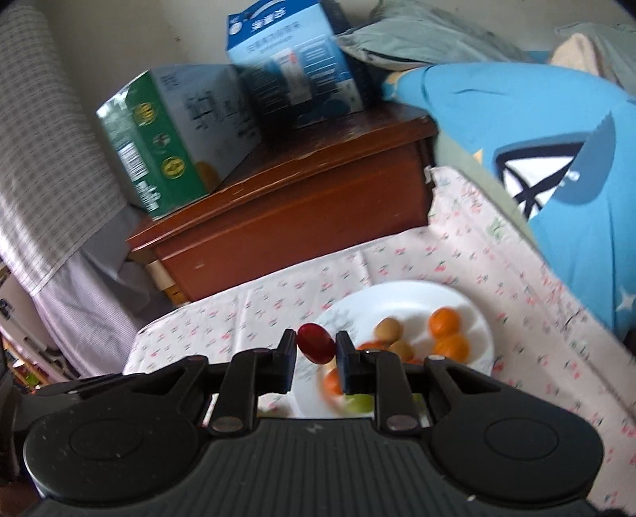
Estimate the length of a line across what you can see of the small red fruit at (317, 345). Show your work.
True span ≈ 2.2 cm
Edges: (299, 327), (332, 359)
Apparent span = √((332 - 299)² + (359 - 327)²) = 46 px
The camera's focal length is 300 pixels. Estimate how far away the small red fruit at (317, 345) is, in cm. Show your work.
Depth = focal length × true span / apparent span = 300 × 2.2 / 46 = 14.3 cm
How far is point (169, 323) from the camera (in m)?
0.48
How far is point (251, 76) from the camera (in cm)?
50.9
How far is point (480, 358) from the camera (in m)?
0.23
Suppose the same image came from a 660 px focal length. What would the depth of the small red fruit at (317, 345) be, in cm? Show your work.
Depth = focal length × true span / apparent span = 660 × 2.2 / 46 = 31.6 cm
